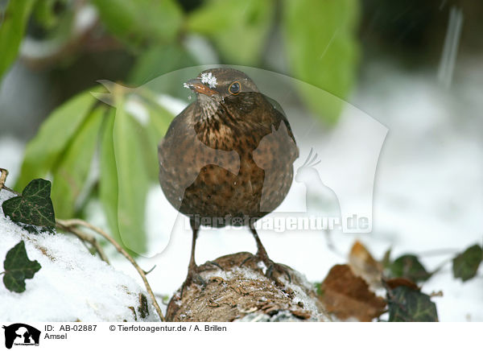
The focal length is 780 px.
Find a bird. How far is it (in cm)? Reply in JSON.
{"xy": [227, 159], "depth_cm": 59.1}
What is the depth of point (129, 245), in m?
0.651
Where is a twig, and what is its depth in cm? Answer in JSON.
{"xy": [120, 250], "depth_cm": 62.7}
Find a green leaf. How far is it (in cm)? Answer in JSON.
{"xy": [130, 178], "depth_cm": 64.8}
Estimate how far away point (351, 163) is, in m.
0.687
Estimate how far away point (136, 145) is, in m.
0.643
